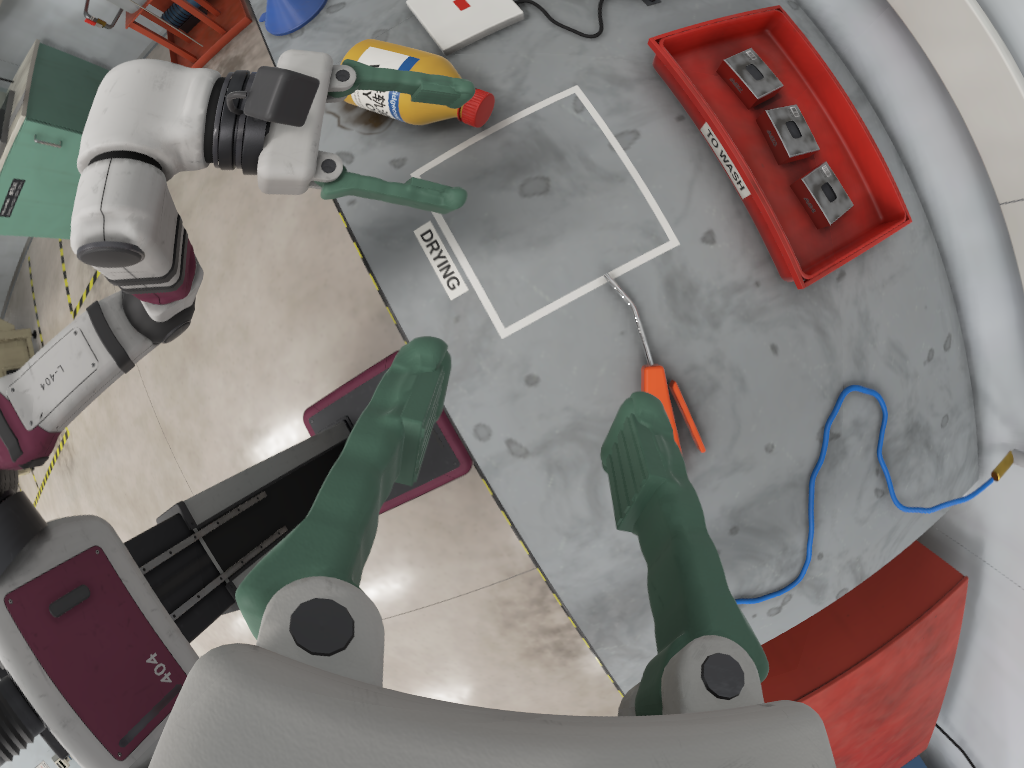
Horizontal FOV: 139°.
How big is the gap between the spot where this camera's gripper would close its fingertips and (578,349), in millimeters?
308

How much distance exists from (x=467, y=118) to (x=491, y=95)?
3.5 centimetres

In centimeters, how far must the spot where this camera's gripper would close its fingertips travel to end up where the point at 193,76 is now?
25.5

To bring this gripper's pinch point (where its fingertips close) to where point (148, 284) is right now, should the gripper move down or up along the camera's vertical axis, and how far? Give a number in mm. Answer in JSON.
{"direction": "up", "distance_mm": 77}

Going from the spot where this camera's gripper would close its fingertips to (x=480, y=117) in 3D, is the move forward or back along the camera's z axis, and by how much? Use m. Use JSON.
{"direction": "forward", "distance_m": 0.231}

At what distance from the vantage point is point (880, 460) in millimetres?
399

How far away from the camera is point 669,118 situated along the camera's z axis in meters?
0.382

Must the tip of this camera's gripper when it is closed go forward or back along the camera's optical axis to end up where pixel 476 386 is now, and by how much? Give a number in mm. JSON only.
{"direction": "forward", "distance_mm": 317}

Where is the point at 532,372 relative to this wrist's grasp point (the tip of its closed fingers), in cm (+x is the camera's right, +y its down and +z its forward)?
(1.6, -1.9, 30.8)

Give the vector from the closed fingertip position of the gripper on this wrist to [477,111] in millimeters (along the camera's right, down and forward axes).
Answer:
(-40, -274, 217)

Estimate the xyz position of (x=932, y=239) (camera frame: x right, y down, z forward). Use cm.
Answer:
(58.1, -20.0, 34.9)

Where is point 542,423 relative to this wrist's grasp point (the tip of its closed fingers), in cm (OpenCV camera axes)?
(2.7, 3.5, 31.5)

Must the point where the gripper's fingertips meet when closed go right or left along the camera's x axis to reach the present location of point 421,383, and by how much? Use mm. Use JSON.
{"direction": "left", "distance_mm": 30}

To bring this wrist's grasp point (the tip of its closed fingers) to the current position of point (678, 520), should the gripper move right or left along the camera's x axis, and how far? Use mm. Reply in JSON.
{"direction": "right", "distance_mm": 34}

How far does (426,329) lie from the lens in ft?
1.475

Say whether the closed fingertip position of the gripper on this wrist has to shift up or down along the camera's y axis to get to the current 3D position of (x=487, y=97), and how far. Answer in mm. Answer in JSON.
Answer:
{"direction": "up", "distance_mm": 290}

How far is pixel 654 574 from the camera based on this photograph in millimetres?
89

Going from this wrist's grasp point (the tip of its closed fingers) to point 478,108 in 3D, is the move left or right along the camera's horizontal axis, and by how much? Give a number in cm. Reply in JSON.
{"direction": "left", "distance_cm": 3.9}

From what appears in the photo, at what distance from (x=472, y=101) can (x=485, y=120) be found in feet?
0.117
